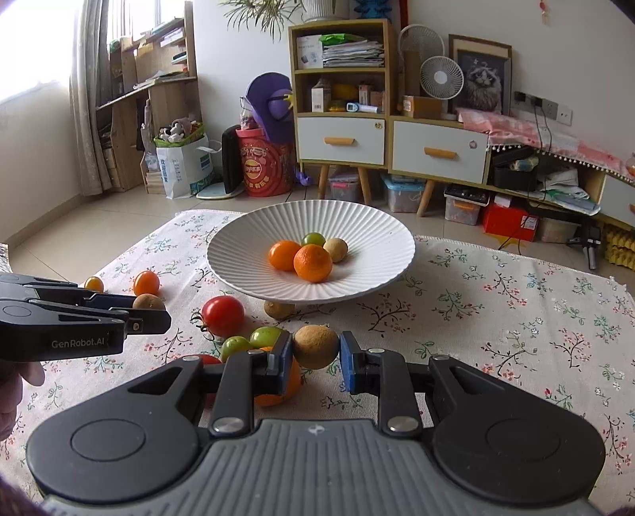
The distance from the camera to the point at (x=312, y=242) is 31.0 cm.
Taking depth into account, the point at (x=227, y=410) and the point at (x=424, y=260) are 29.3 cm apart.
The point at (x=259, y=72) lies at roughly 119.0 cm from the camera.
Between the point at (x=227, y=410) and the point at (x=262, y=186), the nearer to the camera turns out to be the point at (x=227, y=410).
